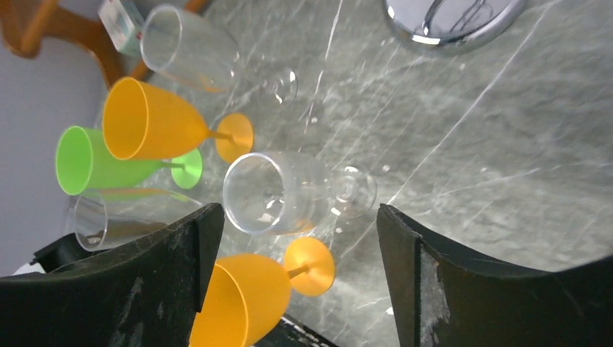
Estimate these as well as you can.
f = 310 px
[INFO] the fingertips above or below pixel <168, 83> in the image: below
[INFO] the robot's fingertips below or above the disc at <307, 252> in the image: above
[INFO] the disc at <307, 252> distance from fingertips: 10.4 inches
